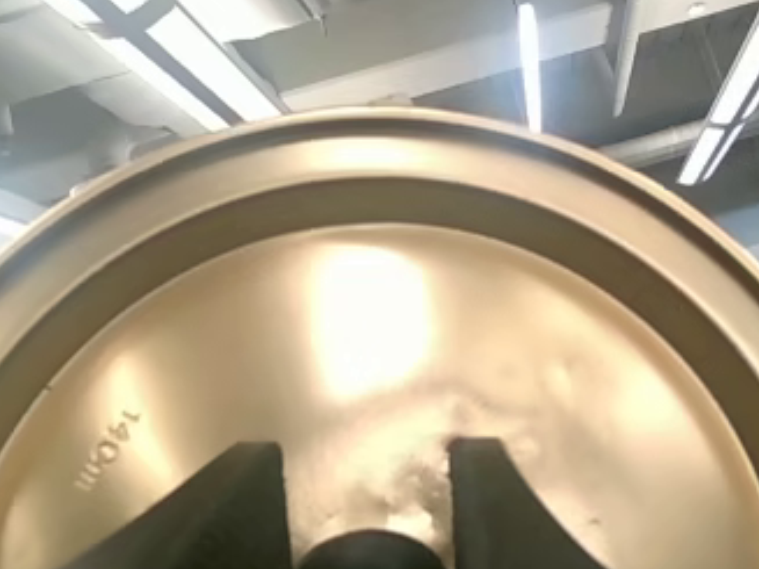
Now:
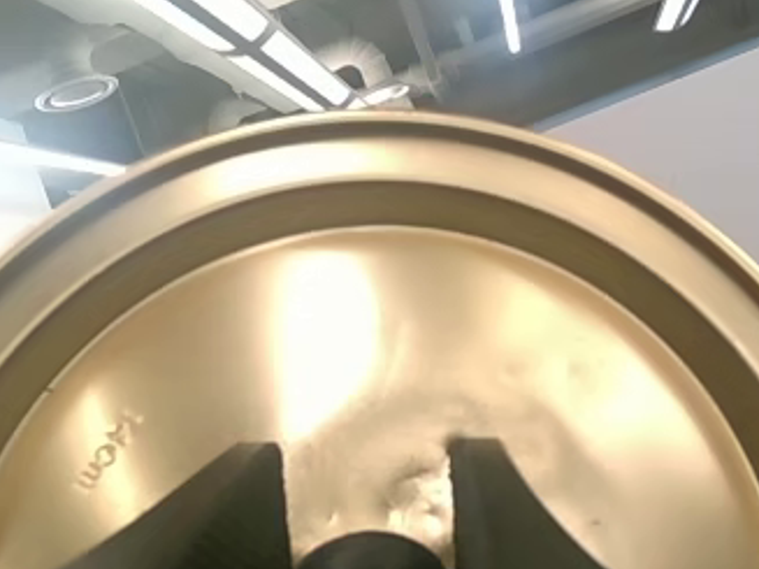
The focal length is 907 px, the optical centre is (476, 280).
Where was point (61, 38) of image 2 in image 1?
[105, 134]
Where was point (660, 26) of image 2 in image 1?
[683, 179]
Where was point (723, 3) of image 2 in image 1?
[744, 165]
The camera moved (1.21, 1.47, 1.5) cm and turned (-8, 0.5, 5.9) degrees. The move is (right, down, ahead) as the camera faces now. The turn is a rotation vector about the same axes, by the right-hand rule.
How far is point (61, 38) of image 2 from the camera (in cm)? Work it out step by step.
Same point in image 1: (105, 134)
Lens distortion: small
With the camera's turn undone = (105, 134) rotated by (8, -0.5, -5.9) degrees = (64, 41)
Shift in x = 64 - 61 = 3 px, too small to triangulate
Depth by eye ≈ 338.7 cm
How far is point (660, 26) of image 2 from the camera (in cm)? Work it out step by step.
Same point in image 1: (683, 179)
Lens distortion: small
With the camera's turn undone = (683, 179) rotated by (8, -0.5, -5.9) degrees = (662, 27)
Shift in x = 662 - 660 = 2 px, too small to triangulate
Depth by eye ≈ 520.8 cm
